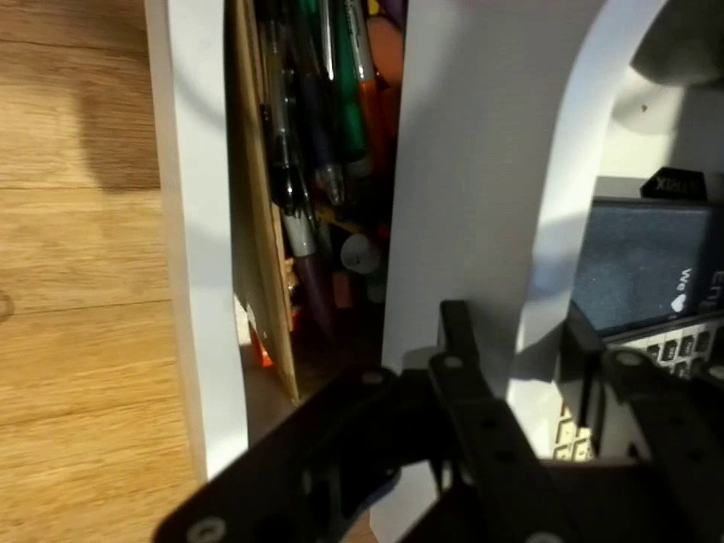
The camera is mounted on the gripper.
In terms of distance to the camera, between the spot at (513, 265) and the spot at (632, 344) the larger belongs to the spot at (632, 344).
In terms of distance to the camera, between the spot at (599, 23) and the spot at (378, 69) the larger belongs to the spot at (378, 69).
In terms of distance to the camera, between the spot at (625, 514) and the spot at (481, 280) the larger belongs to the spot at (481, 280).
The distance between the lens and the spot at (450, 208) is 16.3 centimeters.
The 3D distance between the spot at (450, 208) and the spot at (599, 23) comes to 6.5 centimeters.
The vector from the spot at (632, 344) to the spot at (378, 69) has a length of 18.1 centimeters.
